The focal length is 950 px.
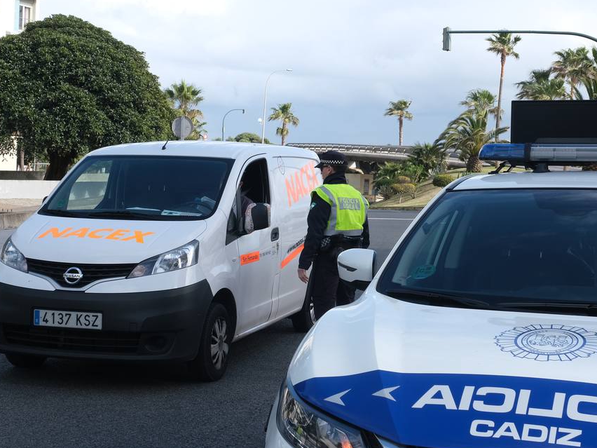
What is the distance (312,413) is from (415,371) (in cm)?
34

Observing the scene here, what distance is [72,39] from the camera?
1702 inches

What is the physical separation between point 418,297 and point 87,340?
3.37 meters

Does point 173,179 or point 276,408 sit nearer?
point 276,408

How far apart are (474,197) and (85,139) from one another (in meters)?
39.1

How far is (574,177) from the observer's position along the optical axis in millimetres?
4546

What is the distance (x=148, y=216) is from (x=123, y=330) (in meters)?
1.12

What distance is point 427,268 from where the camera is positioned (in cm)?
408

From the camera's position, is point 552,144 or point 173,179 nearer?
point 552,144

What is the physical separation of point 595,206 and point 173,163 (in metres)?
4.28

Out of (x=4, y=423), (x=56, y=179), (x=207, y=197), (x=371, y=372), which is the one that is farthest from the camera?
(x=56, y=179)

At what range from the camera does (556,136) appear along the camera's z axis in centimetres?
705

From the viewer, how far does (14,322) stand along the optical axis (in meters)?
6.49

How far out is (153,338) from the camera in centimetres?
645

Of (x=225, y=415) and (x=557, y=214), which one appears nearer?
(x=557, y=214)

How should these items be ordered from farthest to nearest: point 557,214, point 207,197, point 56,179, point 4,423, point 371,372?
1. point 56,179
2. point 207,197
3. point 4,423
4. point 557,214
5. point 371,372

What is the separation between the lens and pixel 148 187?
25.0 feet

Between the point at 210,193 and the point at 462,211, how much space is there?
3368 mm

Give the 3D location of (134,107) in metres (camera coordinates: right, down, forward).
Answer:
(-7.57, -5.36, 43.60)

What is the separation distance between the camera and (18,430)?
559 centimetres

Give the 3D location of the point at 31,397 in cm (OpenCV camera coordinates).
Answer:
(-180, 117, 638)

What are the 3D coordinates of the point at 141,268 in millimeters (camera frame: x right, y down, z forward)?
(-1065, 300, 6446)

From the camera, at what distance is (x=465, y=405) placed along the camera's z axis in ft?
8.75
